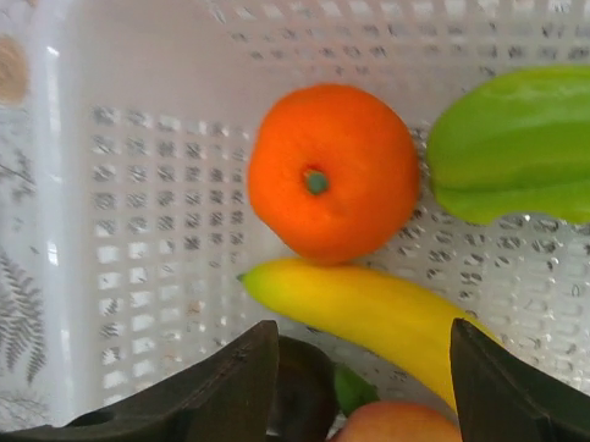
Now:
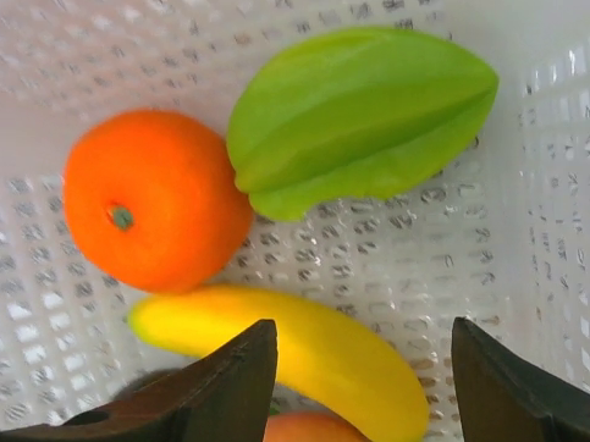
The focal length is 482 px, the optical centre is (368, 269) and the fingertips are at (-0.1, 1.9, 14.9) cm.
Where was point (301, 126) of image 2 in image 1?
[524, 142]
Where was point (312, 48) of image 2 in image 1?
[548, 74]
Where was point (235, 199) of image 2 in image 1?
[413, 191]
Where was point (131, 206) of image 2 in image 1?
[330, 174]
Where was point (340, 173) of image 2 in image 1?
[539, 192]
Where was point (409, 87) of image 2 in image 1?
out of view
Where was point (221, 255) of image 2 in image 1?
[382, 239]
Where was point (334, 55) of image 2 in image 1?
[569, 86]
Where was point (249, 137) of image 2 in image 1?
[463, 138]
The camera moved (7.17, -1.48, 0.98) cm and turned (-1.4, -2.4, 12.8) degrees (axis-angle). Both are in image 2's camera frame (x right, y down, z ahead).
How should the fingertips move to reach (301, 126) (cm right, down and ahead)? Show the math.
Match in image 1: (524, 142)
Lens distortion: small
Without the rotation = (524, 142) rotated by (1.4, 2.4, -12.8) degrees = (514, 93)
Shift in x = 514 - 301 = 213 px
Pixels from centre = 514 - 368 = 146 px
Depth = (focal length * move right - pixels from centre * move ahead) / shift = (482 * 7.17 - 146 * 0.98) / 213 = (3455.94 - 143.08) / 213 = 3312.86 / 213 = 15.6 cm
Right of the camera = (x - centre x) * depth / focal length = (301 - 368) * 15.6 / 482 = -2.2 cm
Down from the camera = (y - centre y) * depth / focal length = (126 - 269) * 15.6 / 482 = -4.6 cm
From the fingertips = (right, down, depth) - fingertips = (-2.2, -4.6, 15.6) - (-0.1, 1.9, 14.9) = (-2.1, -6.5, 0.7) cm
Between the fingers? no
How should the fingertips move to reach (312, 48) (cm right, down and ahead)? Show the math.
Match in image 1: (548, 74)
Lens distortion: small
Without the rotation = (548, 74) rotated by (1.4, 2.4, -12.8) degrees = (523, 19)
Shift in x = 523 - 312 = 211 px
Pixels from centre = 523 - 368 = 155 px
Depth = (focal length * move right - pixels from centre * move ahead) / shift = (482 * 7.17 - 155 * 0.98) / 211 = (3455.94 - 151.9) / 211 = 3304.04 / 211 = 15.7 cm
Right of the camera = (x - centre x) * depth / focal length = (312 - 368) * 15.7 / 482 = -1.8 cm
Down from the camera = (y - centre y) * depth / focal length = (48 - 269) * 15.7 / 482 = -7.2 cm
From the fingertips = (right, down, depth) - fingertips = (-1.8, -7.2, 15.7) - (-0.1, 1.9, 14.9) = (-1.7, -9.1, 0.8) cm
Between the fingers? no
